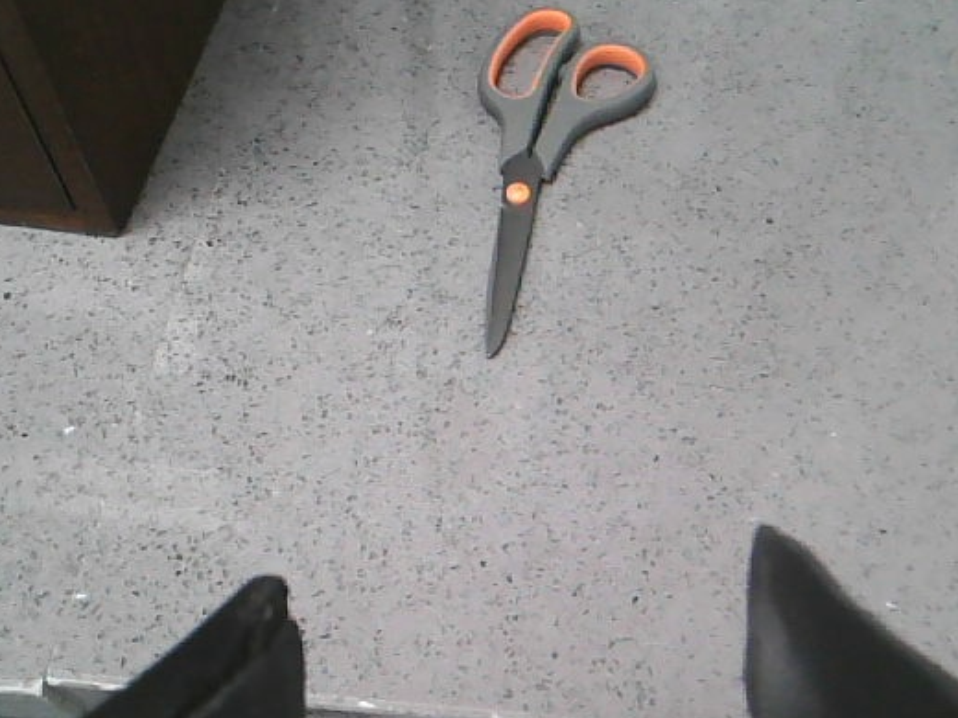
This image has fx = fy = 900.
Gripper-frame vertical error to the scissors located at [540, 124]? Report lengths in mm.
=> up: 39 millimetres
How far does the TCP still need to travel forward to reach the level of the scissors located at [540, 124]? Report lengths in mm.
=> 325 millimetres
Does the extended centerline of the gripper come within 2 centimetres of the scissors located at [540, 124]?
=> nope
